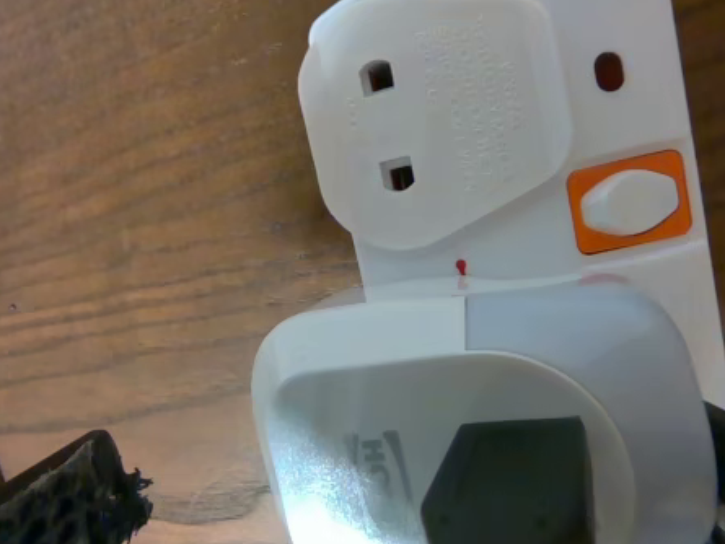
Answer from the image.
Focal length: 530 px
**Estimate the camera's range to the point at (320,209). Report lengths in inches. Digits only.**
5.6

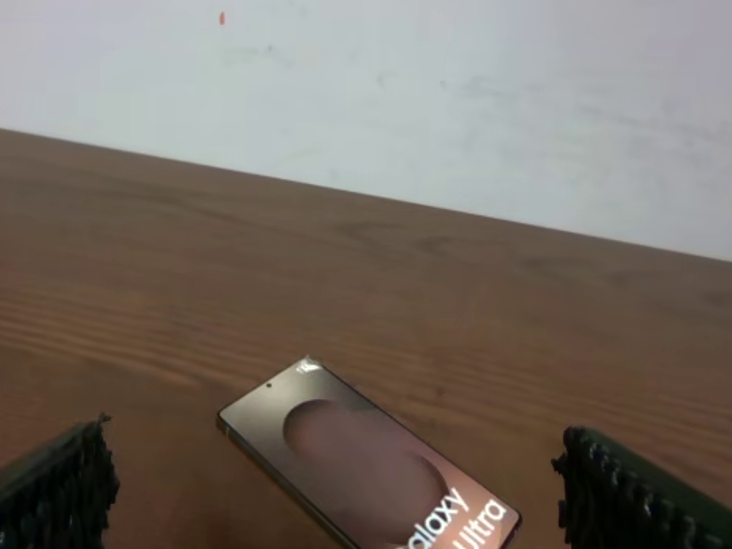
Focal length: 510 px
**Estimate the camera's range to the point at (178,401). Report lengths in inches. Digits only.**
12.1

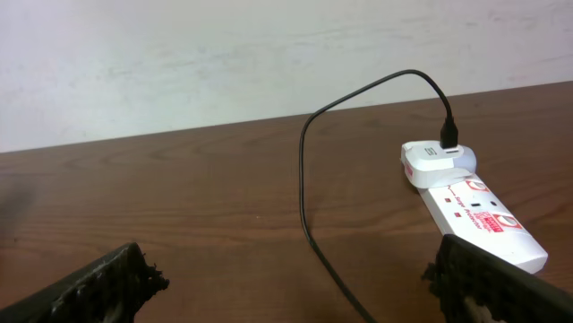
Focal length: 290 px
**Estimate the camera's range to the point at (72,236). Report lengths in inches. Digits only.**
15.7

